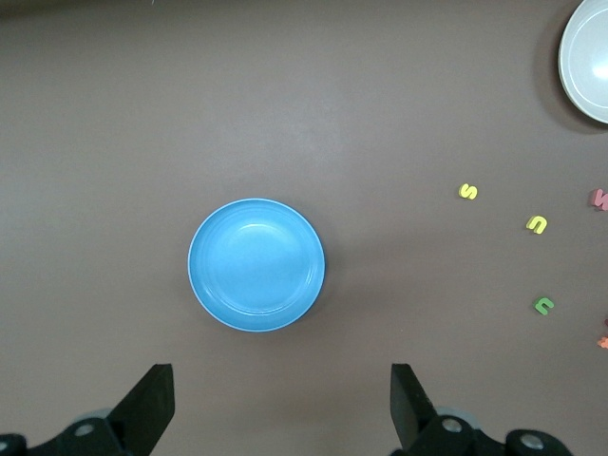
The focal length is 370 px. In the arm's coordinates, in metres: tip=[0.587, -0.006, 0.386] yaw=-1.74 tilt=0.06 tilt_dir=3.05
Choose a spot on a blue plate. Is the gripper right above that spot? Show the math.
Blue plate: pixel (256, 260)
Going straight down, the gripper lands at: (299, 236)
Offset right in the image: about -0.064 m
Offset up in the image: about -0.035 m
Image right, in the arm's axes = (cos(yaw), sin(yaw)) = (cos(-1.74), sin(-1.74)) = (-0.168, -0.986)
Image up, in the arm's axes = (-sin(yaw), cos(yaw)) = (0.986, -0.168)
Move = offset right * image right + offset up * image up = -0.064 * (-0.168, -0.986) + (-0.035) * (0.986, -0.168) = (-0.024, 0.069) m
New position = tip + move = (0.587, -0.006) + (-0.024, 0.069) = (0.563, 0.063) m
Length of the move = sqrt((-0.024)^2 + 0.069^2) = 0.073 m
Lined up (within 0.02 m)? 0.073 >= 0.02, so no
